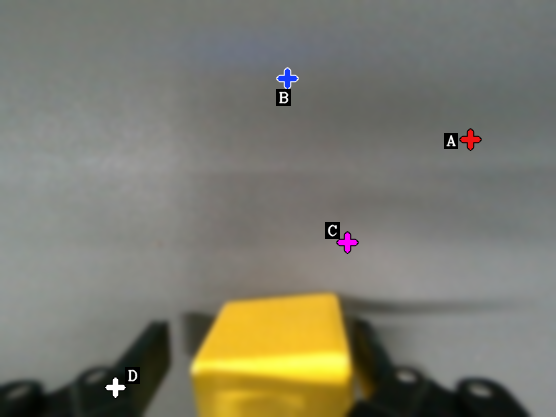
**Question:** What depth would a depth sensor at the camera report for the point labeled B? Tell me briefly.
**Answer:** Maybe 0.140 m.

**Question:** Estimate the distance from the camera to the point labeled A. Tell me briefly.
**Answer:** 0.139 m.

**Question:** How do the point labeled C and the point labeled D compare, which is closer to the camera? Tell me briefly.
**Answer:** Going with the point labeled D.

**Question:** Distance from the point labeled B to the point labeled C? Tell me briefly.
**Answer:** 0.071 m

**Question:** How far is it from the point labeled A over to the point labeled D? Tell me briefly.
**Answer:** Close to 0.153 m.

